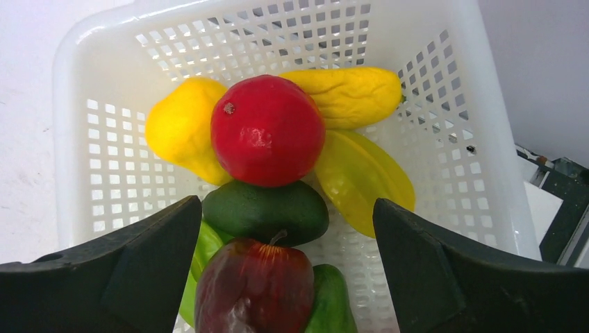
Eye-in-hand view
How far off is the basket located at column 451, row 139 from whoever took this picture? 0.196 m
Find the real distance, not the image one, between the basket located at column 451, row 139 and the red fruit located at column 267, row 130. 0.120 m
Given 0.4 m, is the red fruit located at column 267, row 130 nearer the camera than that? Yes
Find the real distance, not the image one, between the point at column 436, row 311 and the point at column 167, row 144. 0.199 m
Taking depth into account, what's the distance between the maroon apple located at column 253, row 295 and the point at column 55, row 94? 0.180 m
